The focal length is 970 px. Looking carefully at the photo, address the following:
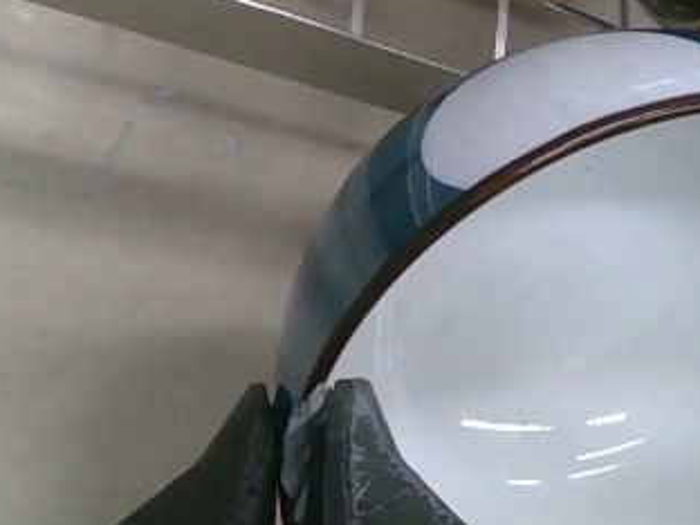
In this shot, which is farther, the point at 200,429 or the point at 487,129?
the point at 200,429

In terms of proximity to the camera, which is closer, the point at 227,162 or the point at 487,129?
the point at 487,129

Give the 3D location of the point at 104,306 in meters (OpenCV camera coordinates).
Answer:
(-0.056, 0.010, 0.222)

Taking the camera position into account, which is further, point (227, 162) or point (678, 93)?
point (227, 162)

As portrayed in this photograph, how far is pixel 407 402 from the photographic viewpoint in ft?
0.50

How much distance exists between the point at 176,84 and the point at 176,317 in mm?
57

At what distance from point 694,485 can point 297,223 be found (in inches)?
4.71

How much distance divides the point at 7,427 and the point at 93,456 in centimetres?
2.0

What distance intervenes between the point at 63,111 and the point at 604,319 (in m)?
0.13

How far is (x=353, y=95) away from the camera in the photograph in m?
0.26

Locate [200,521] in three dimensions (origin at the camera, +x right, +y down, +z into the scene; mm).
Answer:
(-14, 25, 95)

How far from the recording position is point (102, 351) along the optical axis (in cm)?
22.1

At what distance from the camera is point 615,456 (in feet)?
0.55

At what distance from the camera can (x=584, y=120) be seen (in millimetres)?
115

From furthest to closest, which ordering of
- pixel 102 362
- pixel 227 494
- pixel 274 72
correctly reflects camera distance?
pixel 274 72 > pixel 102 362 > pixel 227 494

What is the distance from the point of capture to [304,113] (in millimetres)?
251

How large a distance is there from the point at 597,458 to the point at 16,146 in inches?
5.53

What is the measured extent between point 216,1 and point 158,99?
0.100ft

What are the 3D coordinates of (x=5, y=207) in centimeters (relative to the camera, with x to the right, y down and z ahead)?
(-7.6, -1.2, 21.4)

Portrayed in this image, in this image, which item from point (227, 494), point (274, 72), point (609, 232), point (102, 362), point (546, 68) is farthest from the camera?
point (274, 72)

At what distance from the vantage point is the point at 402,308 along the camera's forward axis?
0.478 feet

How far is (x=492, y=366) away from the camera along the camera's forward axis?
158 mm

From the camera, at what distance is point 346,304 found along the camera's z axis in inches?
4.69
